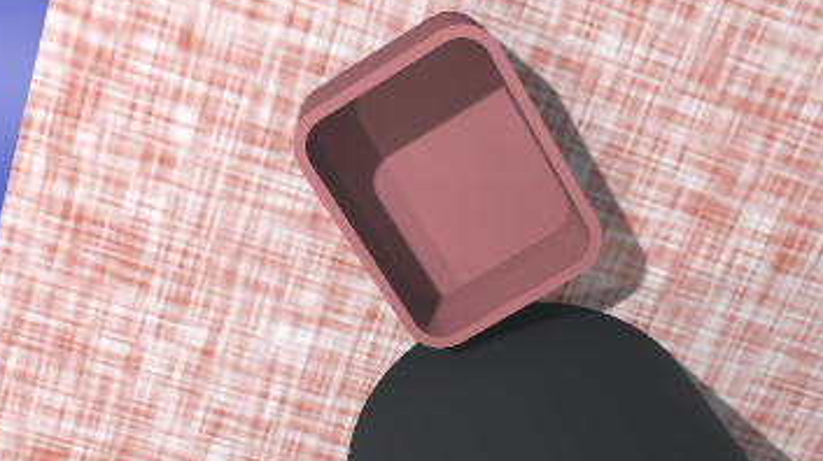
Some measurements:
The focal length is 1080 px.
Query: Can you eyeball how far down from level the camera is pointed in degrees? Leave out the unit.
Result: 73
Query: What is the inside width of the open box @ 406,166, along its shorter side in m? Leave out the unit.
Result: 0.061
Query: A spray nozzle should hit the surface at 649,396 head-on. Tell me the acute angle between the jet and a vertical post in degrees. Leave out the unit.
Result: 90
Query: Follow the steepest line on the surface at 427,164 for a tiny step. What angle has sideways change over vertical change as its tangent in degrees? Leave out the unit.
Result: 90
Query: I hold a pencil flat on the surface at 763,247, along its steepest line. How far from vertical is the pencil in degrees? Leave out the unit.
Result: 90
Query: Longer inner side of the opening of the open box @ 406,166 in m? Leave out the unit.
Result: 0.079
